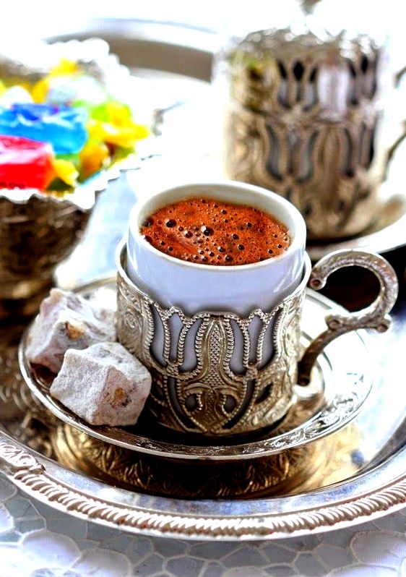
Operator: Please give distance of the silver filigree cup holder at pixel (235, 351) from the silver saucer at pixel (293, 429). I need it in mm. Roughly is fine.
Robot: 37
Operator: Looking at this photo, is the silver filigree cup holder at pixel (235, 351) farther from the camera than pixel (42, 288)? Reply YES or NO.
Robot: NO.
Operator: Quick one: depth of pixel (173, 417), in mm? Roughly is fine.
Robot: 472
Operator: How far from pixel (209, 295) is pixel (119, 389), in mm? Roughly is fine.
Robot: 44
Operator: How far are pixel (42, 288) and pixel (173, 417) from each other, in mm? Roughly is fine.
Robot: 117
Operator: Estimate depth: the silver saucer at pixel (293, 429). I need it in mm. Roughly is fine.
Robot: 475
